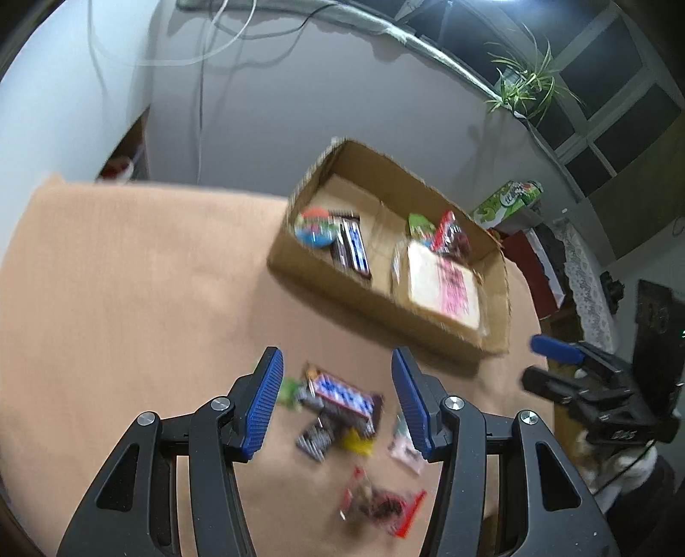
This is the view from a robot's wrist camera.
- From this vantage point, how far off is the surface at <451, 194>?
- The camera sees the surface at <451, 194> at a depth of 82 cm.
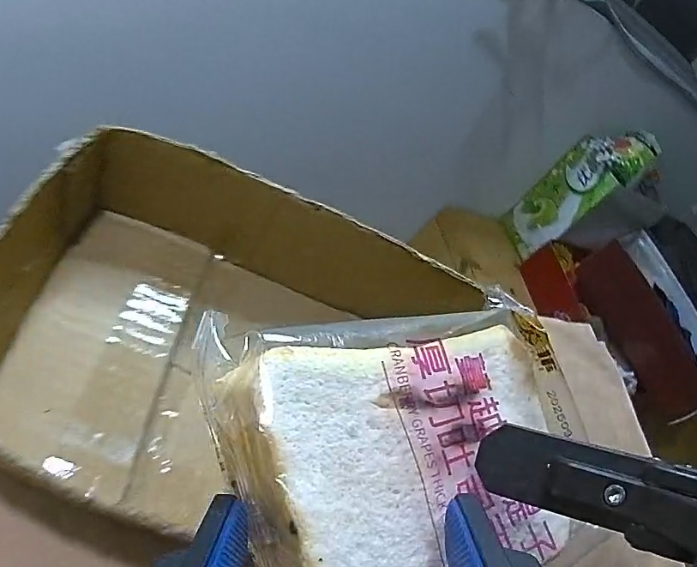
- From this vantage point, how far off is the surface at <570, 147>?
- The camera sees the surface at <570, 147> at a depth of 83 cm.
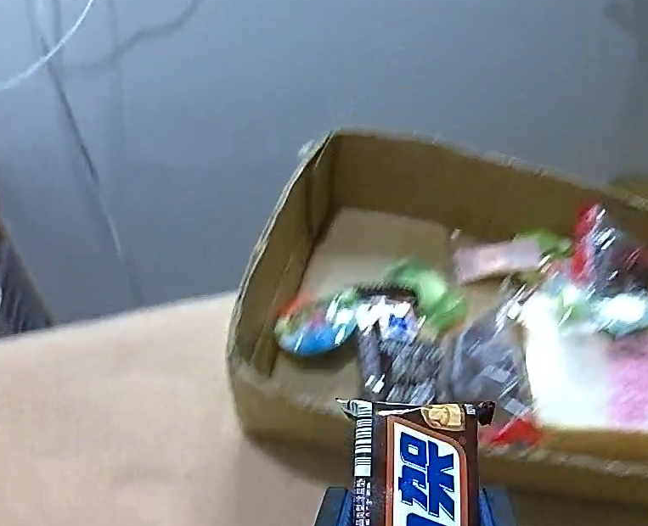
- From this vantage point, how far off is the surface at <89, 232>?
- The camera sees the surface at <89, 232> at a depth of 72 cm.
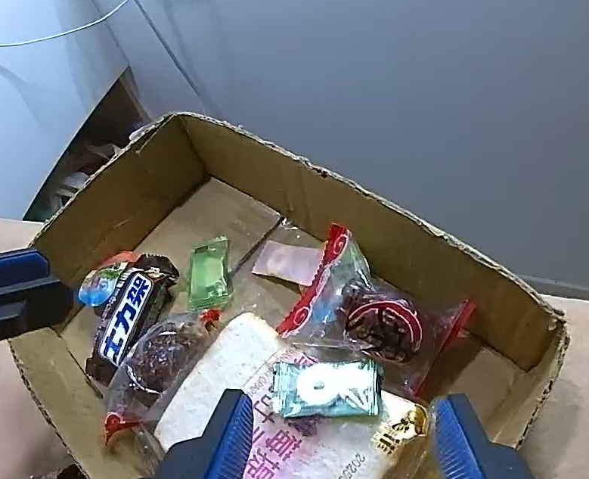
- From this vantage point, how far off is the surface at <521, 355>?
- The camera sees the surface at <521, 355> at a depth of 19 cm.
